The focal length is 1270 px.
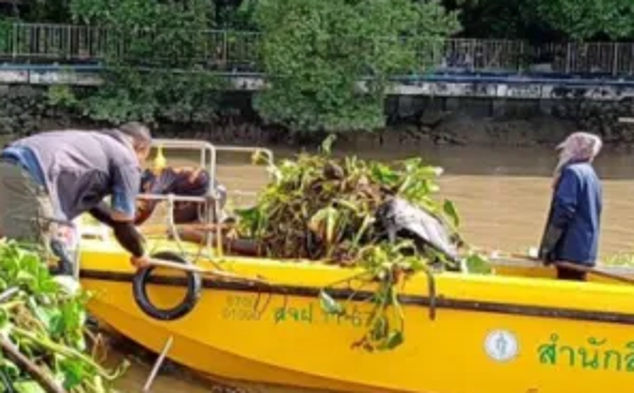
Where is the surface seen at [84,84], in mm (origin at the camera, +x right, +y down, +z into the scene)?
(-4821, -2334, 26008)

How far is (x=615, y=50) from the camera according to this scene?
2912 centimetres

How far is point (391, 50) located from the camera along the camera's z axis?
2530cm

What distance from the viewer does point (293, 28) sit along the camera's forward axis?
2476cm

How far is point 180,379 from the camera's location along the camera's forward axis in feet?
26.5

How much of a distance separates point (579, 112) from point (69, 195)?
76.6 ft

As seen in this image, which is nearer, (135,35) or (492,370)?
(492,370)

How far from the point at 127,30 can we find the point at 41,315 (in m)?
23.0

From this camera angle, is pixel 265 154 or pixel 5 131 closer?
pixel 265 154

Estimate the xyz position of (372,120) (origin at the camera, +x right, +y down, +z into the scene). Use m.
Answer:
(1.09, -1.51, 25.56)

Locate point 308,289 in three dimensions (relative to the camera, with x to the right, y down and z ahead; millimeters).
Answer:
(-54, 556, 7643)

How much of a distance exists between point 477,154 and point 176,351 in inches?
755

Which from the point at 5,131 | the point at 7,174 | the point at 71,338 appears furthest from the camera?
the point at 5,131

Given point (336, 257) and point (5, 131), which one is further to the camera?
point (5, 131)

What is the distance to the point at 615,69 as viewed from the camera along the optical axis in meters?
29.1

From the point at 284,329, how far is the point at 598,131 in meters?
22.7

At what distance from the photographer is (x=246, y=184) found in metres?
19.7

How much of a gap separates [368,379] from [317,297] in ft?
1.91

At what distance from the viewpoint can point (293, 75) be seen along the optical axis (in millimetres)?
25013

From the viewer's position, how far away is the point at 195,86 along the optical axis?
2603 cm

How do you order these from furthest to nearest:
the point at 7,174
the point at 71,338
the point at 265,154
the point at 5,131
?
the point at 5,131 > the point at 265,154 > the point at 7,174 > the point at 71,338

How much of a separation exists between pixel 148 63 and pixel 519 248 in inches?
507

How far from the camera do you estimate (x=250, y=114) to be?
27.3 meters
